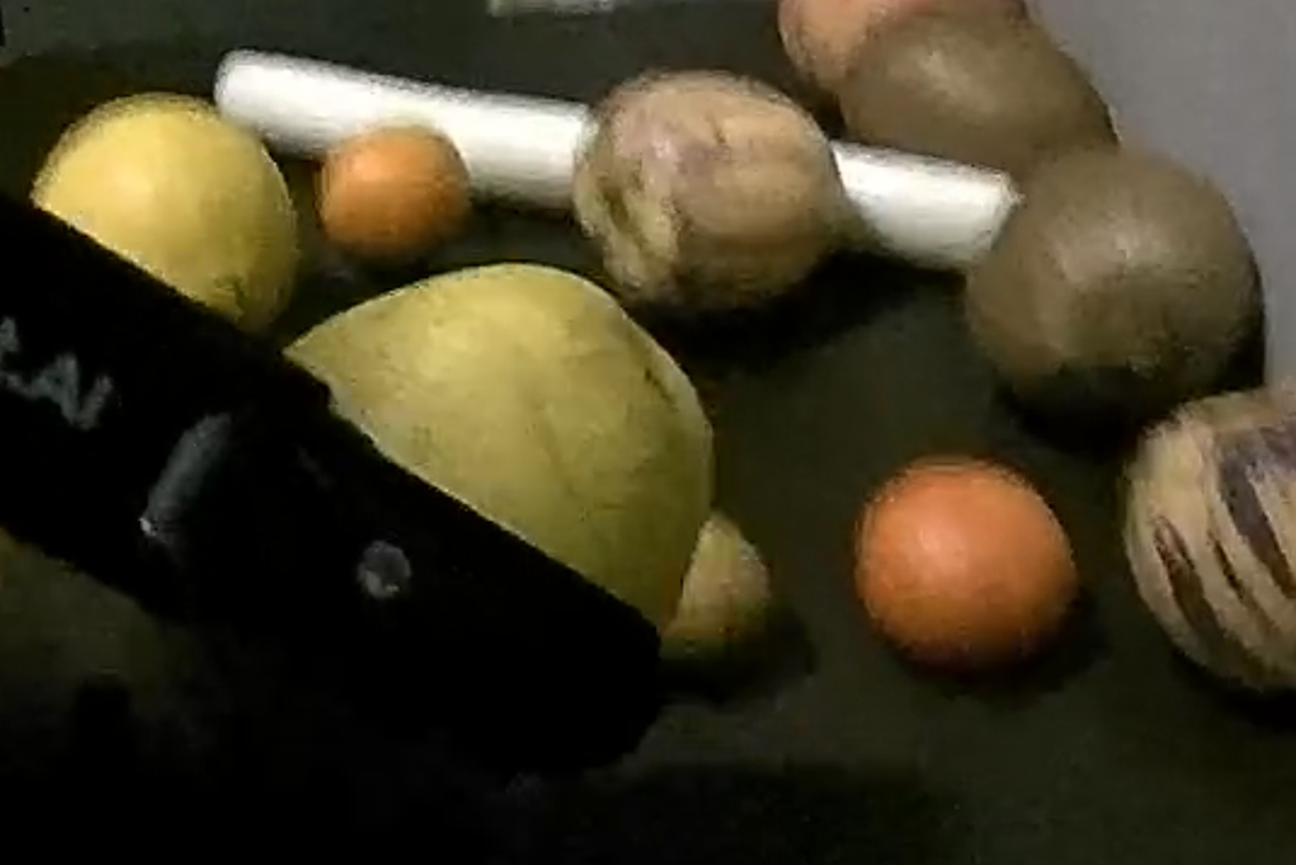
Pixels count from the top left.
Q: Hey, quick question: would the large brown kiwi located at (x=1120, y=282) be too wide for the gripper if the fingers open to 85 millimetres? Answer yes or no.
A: No.
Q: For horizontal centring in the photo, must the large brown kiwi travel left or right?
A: Left.
